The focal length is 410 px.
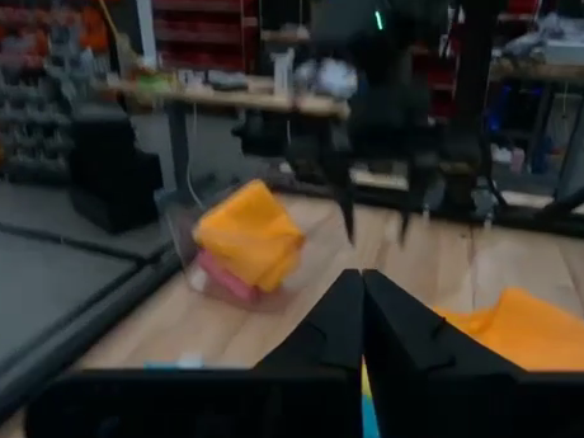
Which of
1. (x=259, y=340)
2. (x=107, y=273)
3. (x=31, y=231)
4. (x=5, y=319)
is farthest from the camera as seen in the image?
(x=31, y=231)

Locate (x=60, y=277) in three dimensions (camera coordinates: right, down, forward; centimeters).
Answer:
(-110.2, 28.0, 206.0)

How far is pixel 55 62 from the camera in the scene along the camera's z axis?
2.688 metres

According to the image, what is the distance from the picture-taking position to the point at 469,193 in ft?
2.344

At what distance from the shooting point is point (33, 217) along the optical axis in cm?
263.4

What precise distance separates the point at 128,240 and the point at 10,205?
99.4cm

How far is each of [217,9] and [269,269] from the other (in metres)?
4.256

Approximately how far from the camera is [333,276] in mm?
556

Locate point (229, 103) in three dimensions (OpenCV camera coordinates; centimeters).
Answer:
(-31.6, -59.1, 214.3)

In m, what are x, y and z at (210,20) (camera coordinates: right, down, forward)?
(-0.808, -1.978, 4.181)

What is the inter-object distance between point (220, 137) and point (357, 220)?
3.401 meters

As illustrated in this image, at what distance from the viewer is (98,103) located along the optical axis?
2551mm

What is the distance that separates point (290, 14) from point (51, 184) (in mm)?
2836

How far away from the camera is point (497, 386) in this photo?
0.038m

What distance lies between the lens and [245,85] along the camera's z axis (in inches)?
94.12

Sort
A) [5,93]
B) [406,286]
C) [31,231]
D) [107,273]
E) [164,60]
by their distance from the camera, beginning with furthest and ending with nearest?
[164,60] > [5,93] > [31,231] > [107,273] > [406,286]

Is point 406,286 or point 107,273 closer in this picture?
point 406,286

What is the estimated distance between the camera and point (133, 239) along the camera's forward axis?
2.391 metres

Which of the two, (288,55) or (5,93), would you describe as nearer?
(288,55)

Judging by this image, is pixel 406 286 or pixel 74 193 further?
pixel 74 193

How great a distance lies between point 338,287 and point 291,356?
0.101ft

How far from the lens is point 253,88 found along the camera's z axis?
233.6 centimetres

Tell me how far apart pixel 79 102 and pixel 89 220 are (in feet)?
2.336
